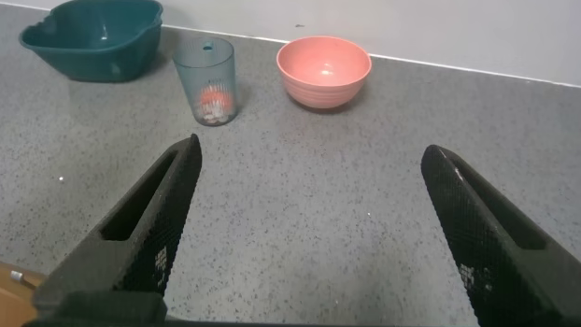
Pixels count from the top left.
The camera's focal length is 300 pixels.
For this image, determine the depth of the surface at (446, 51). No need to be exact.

Roughly 23in

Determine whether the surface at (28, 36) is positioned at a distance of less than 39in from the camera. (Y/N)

Y

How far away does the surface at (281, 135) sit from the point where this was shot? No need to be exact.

Roughly 18in

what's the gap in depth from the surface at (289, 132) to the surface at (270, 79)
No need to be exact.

Roughly 4in

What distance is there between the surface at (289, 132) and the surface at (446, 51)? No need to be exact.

Roughly 15in

